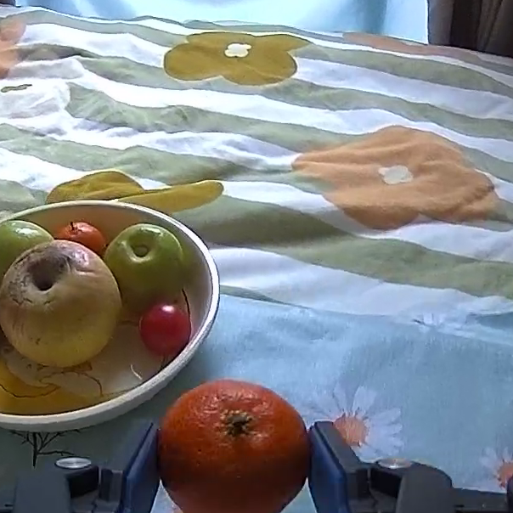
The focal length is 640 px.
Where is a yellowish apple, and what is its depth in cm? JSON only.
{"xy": [59, 316], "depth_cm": 32.7}
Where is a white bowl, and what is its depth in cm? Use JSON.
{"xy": [195, 307], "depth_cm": 38.1}
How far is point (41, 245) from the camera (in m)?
0.356
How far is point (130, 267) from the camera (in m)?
0.371
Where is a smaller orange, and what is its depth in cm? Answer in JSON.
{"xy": [233, 469], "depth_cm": 12.4}
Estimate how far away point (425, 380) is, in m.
0.362
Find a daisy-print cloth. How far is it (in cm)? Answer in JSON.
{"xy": [459, 358], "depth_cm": 37.5}
